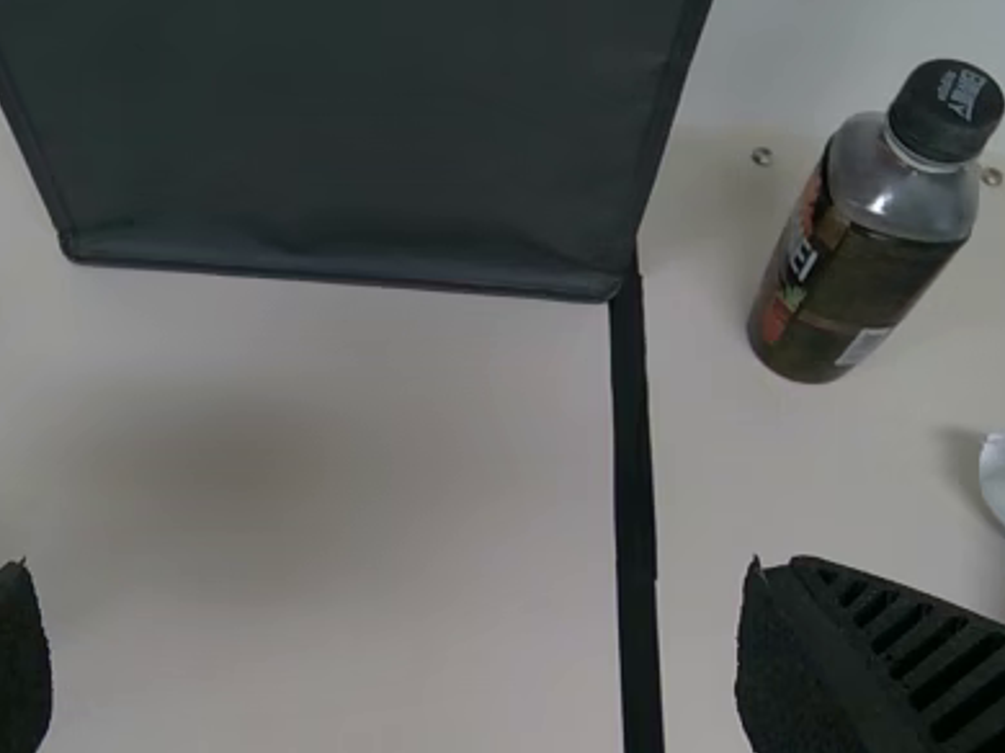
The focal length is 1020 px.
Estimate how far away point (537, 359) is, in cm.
52.2
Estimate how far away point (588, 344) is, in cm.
52.8
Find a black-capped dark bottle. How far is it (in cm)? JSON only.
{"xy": [885, 215], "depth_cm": 41.8}
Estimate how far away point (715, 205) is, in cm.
57.6
